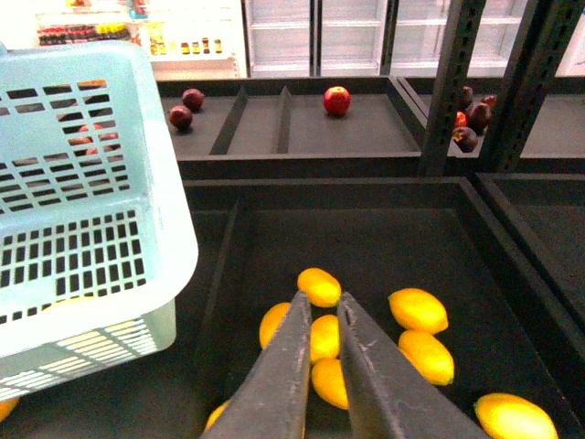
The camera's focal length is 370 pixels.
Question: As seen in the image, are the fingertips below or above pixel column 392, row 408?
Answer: In the image, the fingertips are above pixel column 392, row 408.

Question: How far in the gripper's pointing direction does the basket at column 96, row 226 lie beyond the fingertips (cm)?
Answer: About 30.3 centimetres.

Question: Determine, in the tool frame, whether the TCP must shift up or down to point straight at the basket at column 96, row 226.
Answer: Move down.

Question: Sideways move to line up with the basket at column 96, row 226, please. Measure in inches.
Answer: Estimate: 9.8 inches left.

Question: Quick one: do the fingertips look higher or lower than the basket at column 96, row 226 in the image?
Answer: The fingertips are lower in the image.

